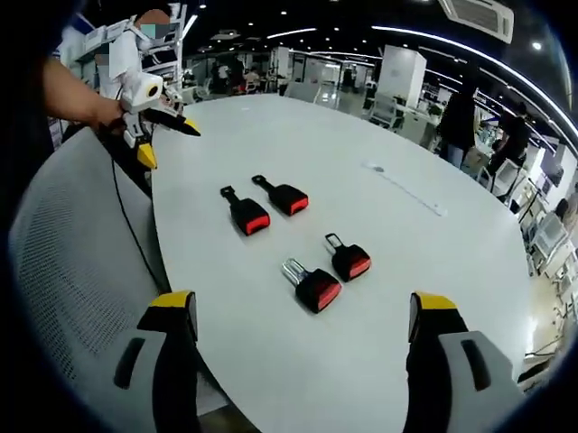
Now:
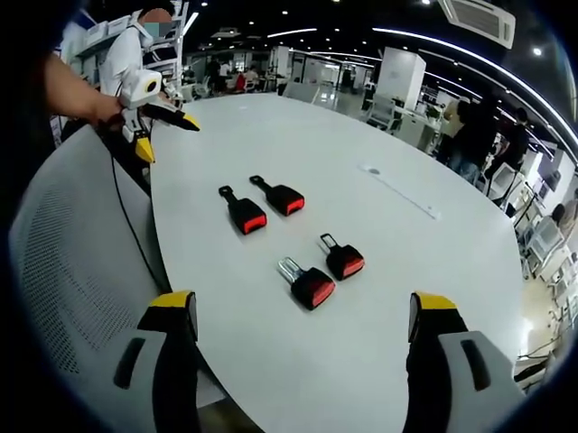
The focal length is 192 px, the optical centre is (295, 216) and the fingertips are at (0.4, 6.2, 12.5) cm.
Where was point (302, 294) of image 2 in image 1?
[307, 297]
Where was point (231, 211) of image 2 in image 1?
[233, 212]
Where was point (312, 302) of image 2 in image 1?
[317, 305]
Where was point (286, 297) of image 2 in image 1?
[291, 299]
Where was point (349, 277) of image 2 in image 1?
[355, 278]
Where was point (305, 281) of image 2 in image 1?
[310, 283]
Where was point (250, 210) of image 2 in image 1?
[253, 211]
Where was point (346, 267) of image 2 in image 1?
[352, 268]
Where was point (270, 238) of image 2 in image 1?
[273, 239]
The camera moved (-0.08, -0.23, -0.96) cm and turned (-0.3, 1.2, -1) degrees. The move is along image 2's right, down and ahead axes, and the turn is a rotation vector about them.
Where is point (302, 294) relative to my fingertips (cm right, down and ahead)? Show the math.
Match in image 1: (307, 297)
Lens distortion: small
With the camera's turn undone = (307, 297) rotated by (0.3, -1.2, 1) degrees = (302, 296)
Parallax in y = 296 - 294 = 2 px, too small to triangulate
Depth ~ 25.3 cm
Right of the camera ~ 1.0 cm
Down from the camera ~ 11.0 cm
From the fingertips = (right, down, depth) - fingertips = (1.0, 11.0, 25.3) - (0.4, 6.2, 12.5) = (0.6, 4.8, 12.8) cm
Between the fingers? no
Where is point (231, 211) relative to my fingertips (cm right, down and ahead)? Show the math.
Match in image 1: (233, 212)
Lens distortion: small
With the camera's turn undone = (233, 212) rotated by (0.3, -1.2, 1) degrees = (229, 210)
Parallax in x = 229 - 231 = -2 px, too small to triangulate
Depth ~ 35.0 cm
Right of the camera ~ -12.0 cm
Down from the camera ~ -0.9 cm
From the fingertips = (right, down, depth) - fingertips = (-12.0, -0.9, 35.0) - (0.4, 6.2, 12.5) = (-12.4, -7.1, 22.5) cm
Between the fingers? no
